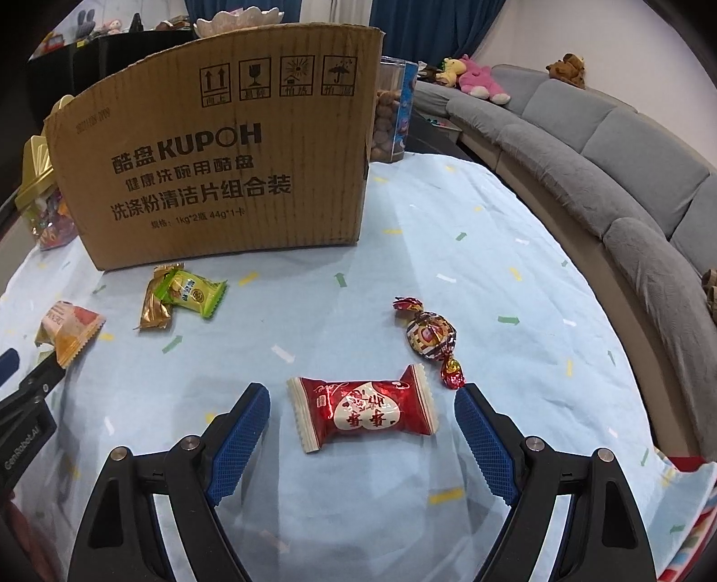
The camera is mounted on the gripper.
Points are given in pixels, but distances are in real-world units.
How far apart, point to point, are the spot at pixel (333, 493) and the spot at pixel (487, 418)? 7.1 centimetres
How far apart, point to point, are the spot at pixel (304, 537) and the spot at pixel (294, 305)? 12.5 centimetres
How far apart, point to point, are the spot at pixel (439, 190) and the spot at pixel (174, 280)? 26.7 centimetres
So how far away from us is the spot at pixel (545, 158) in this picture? 71.3 centimetres
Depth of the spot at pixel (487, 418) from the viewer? 8.2 centimetres
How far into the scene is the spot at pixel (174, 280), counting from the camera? 14.5 centimetres
